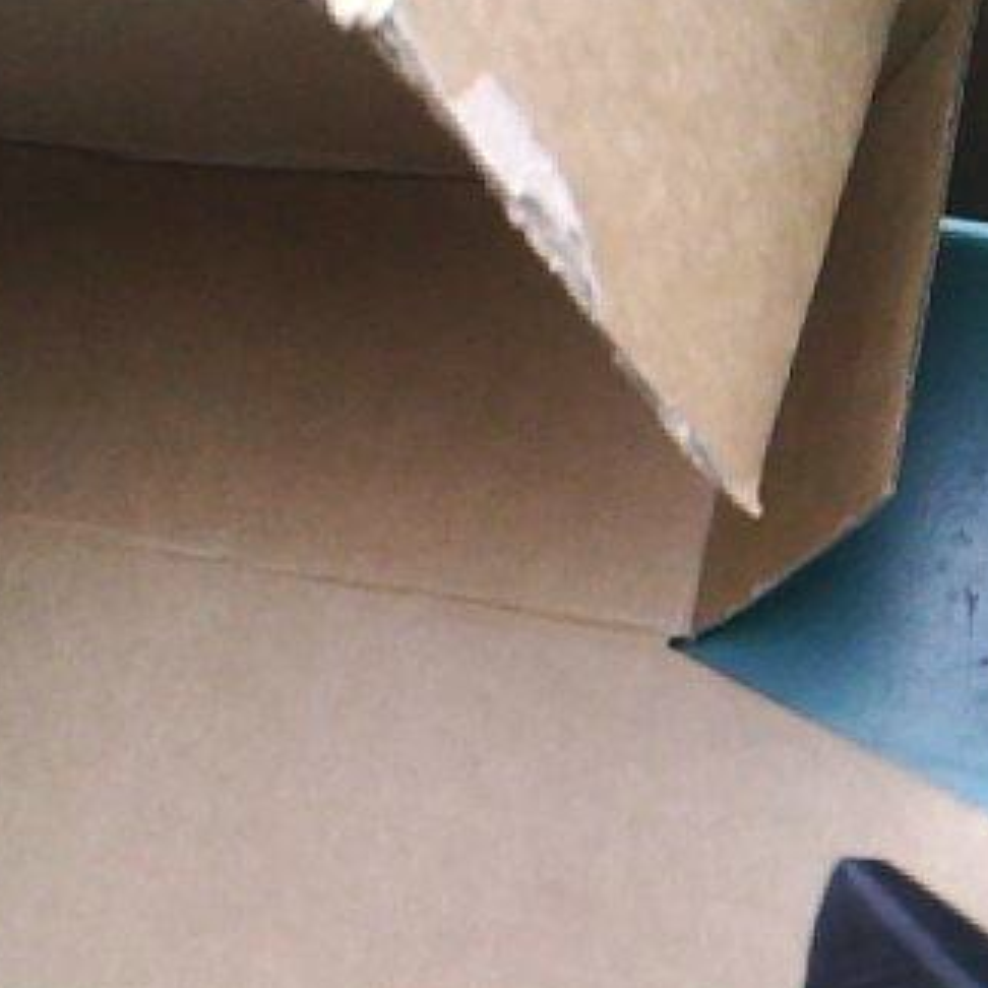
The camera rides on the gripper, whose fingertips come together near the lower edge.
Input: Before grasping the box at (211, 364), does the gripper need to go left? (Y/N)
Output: Y
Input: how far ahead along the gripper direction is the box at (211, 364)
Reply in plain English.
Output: Looking down the gripper's axis, the fingertips are behind the box at (211, 364) by 10 inches.
